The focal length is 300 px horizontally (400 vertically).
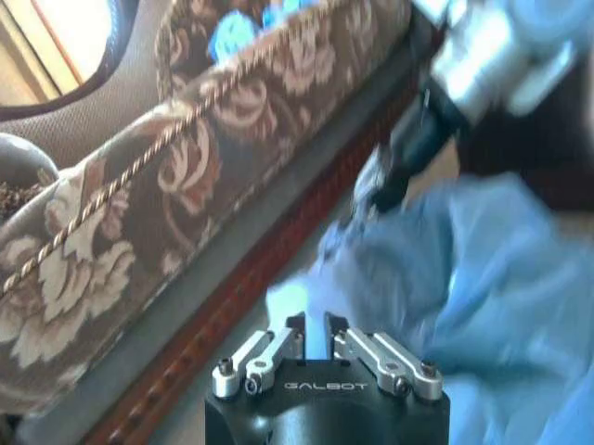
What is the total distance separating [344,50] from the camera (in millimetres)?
818

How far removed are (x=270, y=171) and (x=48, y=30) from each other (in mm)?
1762

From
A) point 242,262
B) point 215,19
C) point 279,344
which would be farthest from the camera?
point 215,19

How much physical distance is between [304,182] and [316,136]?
109 mm

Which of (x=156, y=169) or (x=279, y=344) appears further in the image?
(x=156, y=169)

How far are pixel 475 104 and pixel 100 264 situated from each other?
549 mm

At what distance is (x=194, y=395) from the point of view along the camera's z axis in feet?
2.473

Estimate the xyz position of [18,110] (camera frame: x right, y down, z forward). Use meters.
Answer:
(-1.086, -0.330, 1.151)

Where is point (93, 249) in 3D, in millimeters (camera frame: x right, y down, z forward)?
(-339, 30, 488)

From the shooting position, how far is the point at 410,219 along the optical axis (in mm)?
318

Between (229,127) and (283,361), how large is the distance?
54.0 cm

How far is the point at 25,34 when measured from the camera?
1.580 metres

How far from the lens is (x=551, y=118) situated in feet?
1.731

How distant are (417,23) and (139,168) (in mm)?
1108

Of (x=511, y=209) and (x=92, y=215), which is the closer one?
(x=511, y=209)

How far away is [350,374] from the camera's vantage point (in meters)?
0.137

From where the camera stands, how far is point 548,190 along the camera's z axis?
0.570 meters

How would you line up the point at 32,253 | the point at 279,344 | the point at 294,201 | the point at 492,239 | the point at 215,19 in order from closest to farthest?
the point at 279,344, the point at 492,239, the point at 32,253, the point at 294,201, the point at 215,19

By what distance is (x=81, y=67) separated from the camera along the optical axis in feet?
5.592

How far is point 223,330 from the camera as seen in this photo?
697 millimetres

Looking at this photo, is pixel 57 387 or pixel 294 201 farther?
pixel 294 201

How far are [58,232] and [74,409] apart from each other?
25.1cm

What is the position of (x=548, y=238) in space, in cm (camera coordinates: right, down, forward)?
(18.8, 0.8, 22.8)
